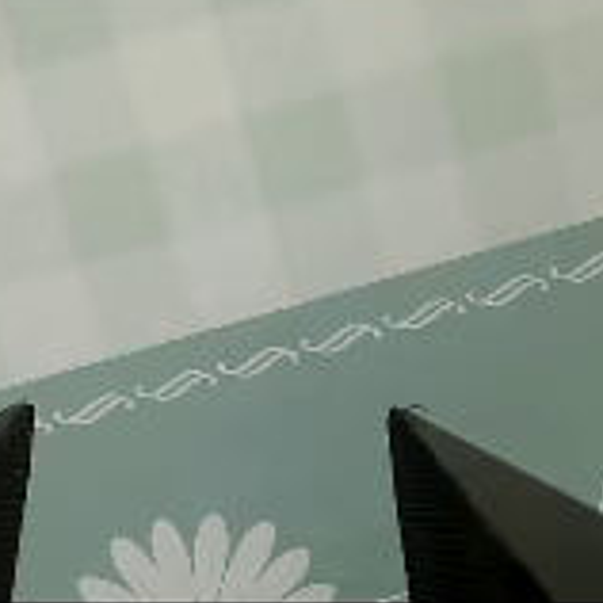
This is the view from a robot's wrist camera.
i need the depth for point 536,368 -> 38.2cm.
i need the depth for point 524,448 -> 38.6cm.
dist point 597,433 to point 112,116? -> 23.4cm.
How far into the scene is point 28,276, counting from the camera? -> 35.4cm.
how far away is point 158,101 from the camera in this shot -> 35.0cm.
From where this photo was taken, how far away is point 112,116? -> 34.9cm.
